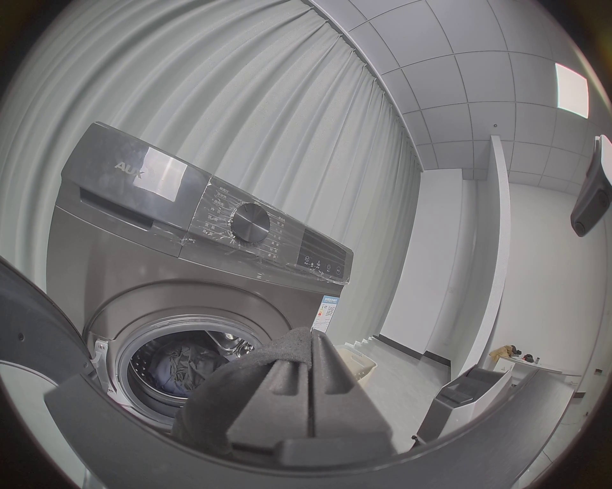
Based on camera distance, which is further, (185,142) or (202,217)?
(185,142)

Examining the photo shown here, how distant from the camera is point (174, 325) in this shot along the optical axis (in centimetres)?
19.6

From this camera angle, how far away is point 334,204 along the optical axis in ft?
3.67

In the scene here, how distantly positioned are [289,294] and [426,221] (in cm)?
272.2

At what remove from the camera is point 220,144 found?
2.011 ft

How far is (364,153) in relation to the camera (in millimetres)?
1276

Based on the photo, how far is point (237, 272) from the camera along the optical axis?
246 mm

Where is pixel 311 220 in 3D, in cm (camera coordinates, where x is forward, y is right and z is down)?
(100.7, 3.8, -14.4)

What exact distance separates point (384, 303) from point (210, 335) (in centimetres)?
213.0

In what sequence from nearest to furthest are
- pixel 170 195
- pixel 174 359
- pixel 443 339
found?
1. pixel 170 195
2. pixel 174 359
3. pixel 443 339

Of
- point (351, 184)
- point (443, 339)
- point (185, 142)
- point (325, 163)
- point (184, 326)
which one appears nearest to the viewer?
point (184, 326)

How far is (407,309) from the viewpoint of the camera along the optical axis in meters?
2.03

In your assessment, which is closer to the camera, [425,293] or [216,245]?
[216,245]

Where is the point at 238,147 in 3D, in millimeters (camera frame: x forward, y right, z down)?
(679, -311, -456)

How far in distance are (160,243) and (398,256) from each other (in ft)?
7.78

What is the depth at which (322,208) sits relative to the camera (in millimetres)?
1054

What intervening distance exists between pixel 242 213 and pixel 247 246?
50 mm

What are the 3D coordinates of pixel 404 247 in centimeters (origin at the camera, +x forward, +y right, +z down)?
(217.3, 144.7, 4.5)

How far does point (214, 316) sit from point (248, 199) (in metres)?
0.20

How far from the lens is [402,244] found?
6.883ft

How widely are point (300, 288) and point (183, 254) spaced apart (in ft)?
0.72

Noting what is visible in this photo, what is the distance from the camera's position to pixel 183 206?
0.18m
